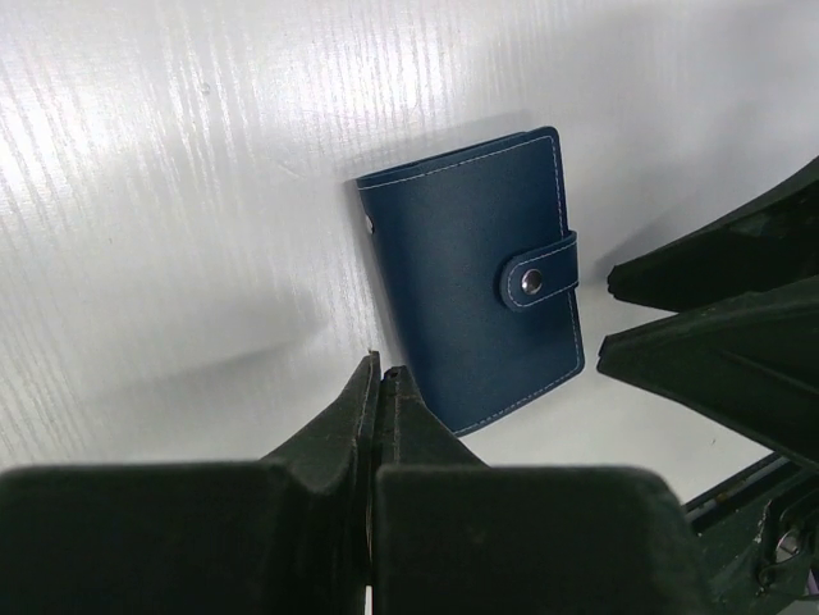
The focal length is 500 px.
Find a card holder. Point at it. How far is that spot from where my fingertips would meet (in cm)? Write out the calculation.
Where the fingertips would meet: pixel (391, 377), depth ≈ 14.9 cm
Card holder: pixel (476, 244), depth ≈ 17.8 cm
Forward = object depth - fingertip depth = 17.8 - 14.9 = 2.9 cm
Right of the fingertips ≈ 2.9 cm
Down from the fingertips ≈ -4.3 cm
Straight-line distance = √(forward² + right² + down²) = √(2.9² + 2.9² + (-4.3)²) = 5.9 cm
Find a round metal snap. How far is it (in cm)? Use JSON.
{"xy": [532, 278], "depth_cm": 18.8}
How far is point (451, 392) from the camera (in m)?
0.19
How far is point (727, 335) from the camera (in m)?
0.15
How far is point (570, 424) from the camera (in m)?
0.25
